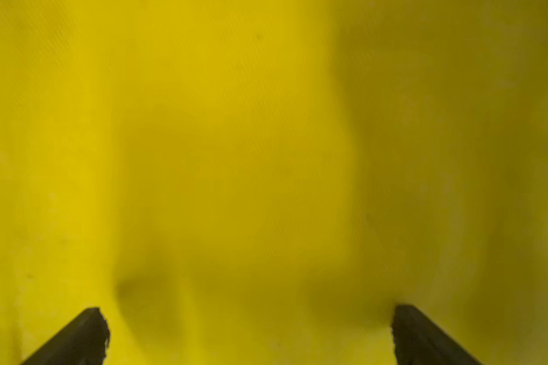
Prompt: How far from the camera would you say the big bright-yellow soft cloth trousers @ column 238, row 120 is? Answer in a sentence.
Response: I'd estimate 4 in.

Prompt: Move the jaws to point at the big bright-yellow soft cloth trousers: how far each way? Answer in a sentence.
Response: The offset is 0 in left and 2 in up.

